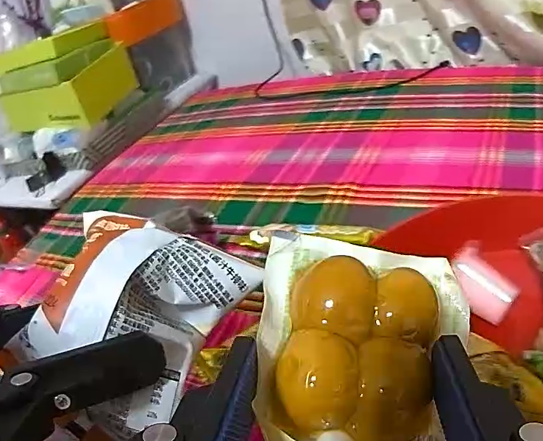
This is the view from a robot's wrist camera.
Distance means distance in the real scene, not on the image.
- pixel (297, 283) distance from pixel (268, 409): 3.7 centimetres
- point-to-point distance pixel (363, 426)–pixel (378, 368): 1.6 centimetres
- camera range to pixel (378, 368): 10.6 centimetres
- camera-to-pixel (465, 26) distance: 61.6 centimetres
- measured depth of pixel (20, 320): 16.7 centimetres
- depth to pixel (268, 409): 11.7 centimetres
- pixel (249, 140)/pixel (363, 426) closer to camera: Pixel (363, 426)
